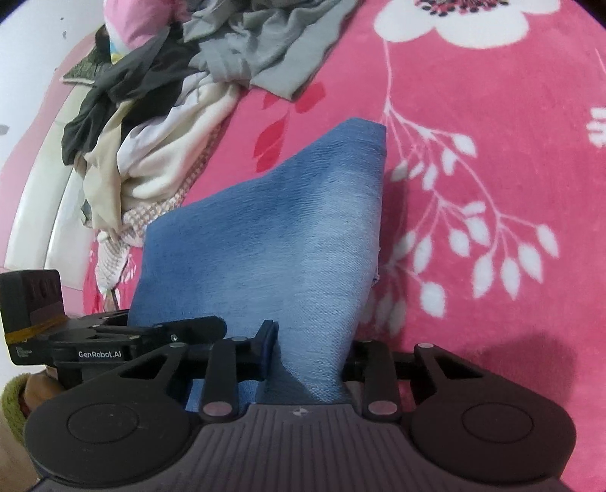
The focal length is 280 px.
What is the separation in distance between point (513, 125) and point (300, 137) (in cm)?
19.7

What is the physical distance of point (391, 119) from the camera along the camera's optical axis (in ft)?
0.66

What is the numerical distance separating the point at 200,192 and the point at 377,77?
0.919 ft

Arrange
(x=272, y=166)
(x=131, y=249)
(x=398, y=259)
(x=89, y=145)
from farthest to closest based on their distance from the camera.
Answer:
(x=131, y=249)
(x=89, y=145)
(x=272, y=166)
(x=398, y=259)

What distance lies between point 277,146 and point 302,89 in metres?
0.08

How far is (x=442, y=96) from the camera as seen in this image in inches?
6.80

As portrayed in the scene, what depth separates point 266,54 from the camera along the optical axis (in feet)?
1.07

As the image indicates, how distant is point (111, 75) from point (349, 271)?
0.48m

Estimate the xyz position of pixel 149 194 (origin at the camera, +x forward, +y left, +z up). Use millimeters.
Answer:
(403, 242, 105)

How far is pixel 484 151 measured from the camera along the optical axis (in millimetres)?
146

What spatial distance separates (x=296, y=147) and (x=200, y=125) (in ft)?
0.64

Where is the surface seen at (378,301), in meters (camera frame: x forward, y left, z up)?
(0.175, -0.050, -0.026)

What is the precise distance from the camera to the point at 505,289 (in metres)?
0.12

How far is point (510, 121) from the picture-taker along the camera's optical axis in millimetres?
134

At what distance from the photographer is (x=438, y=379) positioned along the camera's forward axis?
6.5 cm

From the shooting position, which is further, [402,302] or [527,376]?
[402,302]

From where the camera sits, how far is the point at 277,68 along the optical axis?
0.32m

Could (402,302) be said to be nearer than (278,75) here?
Yes

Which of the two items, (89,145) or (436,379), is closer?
(436,379)

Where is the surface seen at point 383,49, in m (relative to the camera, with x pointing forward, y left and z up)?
(0.222, -0.085, 0.214)

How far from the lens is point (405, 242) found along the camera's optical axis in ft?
0.57

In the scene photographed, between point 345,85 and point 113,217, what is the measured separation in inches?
16.14

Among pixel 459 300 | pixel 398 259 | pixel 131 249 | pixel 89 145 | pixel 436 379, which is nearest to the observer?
pixel 436 379
